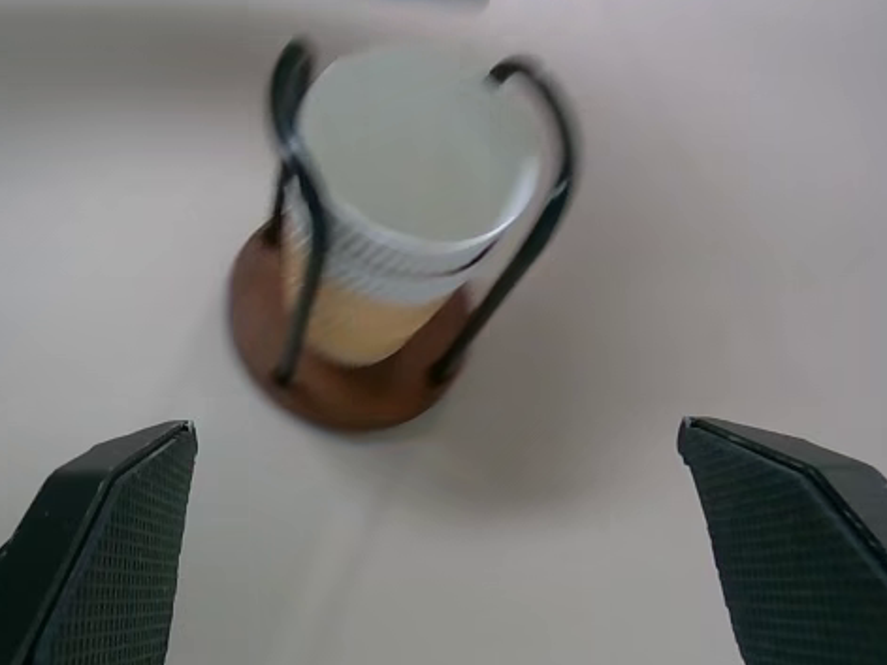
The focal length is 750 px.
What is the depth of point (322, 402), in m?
0.293
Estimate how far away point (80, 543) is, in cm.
6.8
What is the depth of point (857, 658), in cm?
6.8
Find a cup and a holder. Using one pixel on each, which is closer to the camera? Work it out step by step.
Cup: pixel (420, 149), depth ~ 23.2 cm
Holder: pixel (383, 394), depth ~ 29.9 cm
Compare the depths: 23.2 < 29.9
Closer: cup
